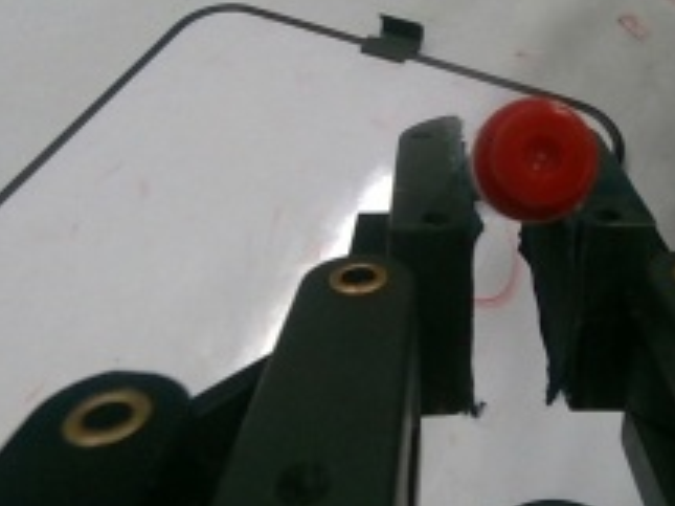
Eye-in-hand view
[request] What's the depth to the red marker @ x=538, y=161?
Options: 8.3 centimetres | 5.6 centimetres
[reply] 8.3 centimetres
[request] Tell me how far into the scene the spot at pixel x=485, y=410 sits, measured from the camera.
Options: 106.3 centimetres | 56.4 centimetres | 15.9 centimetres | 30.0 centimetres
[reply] 15.9 centimetres
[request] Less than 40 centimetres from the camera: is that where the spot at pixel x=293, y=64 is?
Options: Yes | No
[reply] Yes
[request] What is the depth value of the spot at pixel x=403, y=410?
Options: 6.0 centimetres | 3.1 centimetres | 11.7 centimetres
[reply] 6.0 centimetres
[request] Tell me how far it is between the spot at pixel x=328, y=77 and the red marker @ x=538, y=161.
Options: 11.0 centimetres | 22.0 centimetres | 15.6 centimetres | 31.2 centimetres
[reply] 15.6 centimetres
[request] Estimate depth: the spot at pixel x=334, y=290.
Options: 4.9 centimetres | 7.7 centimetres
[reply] 7.7 centimetres
